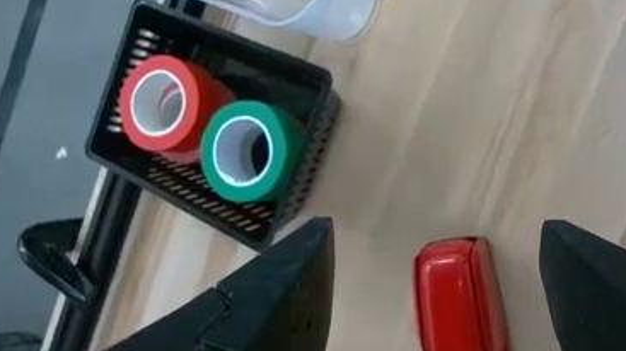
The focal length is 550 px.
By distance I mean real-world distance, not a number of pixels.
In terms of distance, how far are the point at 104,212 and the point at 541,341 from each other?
0.328 metres

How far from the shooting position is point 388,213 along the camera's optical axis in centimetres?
35.0

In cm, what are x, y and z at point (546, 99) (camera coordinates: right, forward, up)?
(13.6, 30.4, 4.4)

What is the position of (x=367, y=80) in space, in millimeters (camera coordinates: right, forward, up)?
(37, 357, 62)

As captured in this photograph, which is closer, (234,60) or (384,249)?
(384,249)

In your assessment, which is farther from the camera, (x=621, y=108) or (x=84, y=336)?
(x=84, y=336)

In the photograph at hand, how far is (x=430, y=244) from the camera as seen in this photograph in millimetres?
313

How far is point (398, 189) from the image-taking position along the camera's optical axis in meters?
0.347

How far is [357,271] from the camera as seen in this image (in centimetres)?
36.1

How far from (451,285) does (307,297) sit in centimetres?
22.0

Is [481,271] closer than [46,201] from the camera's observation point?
Yes

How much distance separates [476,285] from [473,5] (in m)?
0.167

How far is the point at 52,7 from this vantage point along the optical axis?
1.771 m

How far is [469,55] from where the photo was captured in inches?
12.81

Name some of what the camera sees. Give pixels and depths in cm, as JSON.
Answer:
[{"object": "black basket", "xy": [249, 75], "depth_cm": 39.2}]

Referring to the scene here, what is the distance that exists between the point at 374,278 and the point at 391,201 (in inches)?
2.00

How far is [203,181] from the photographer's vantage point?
1.269ft

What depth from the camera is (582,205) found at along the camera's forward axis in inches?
11.63
